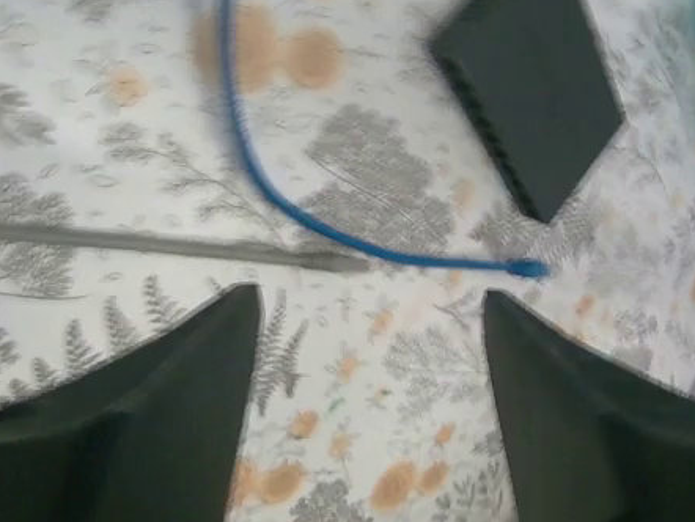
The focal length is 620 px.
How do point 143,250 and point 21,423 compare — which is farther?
point 143,250

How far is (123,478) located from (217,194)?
227 mm

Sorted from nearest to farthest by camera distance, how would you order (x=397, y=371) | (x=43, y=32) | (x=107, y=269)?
(x=43, y=32)
(x=107, y=269)
(x=397, y=371)

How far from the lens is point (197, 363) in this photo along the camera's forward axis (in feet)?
0.329

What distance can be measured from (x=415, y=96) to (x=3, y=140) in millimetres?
204

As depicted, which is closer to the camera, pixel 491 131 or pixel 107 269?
pixel 107 269

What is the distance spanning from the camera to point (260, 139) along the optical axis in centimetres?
29.3

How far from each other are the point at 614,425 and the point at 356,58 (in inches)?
10.63

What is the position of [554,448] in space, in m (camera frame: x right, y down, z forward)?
(0.030, 0.027, 0.089)

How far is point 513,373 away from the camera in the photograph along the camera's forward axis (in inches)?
4.51

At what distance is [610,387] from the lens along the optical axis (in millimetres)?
85

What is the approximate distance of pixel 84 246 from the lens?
264mm

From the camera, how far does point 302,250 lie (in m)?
0.331

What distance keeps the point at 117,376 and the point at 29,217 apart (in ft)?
0.606

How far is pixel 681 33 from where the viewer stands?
0.480 metres

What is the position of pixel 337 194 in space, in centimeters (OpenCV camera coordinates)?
(-0.5, -3.6, 33.2)

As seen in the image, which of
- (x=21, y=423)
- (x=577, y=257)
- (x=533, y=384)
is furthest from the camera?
(x=577, y=257)

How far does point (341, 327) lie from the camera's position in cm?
36.8

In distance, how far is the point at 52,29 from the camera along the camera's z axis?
228mm

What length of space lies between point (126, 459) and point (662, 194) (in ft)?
1.890

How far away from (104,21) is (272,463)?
10.10 inches

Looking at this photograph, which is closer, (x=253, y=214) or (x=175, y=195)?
(x=175, y=195)

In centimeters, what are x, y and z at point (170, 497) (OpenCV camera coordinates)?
(-2.5, 3.3, 8.9)
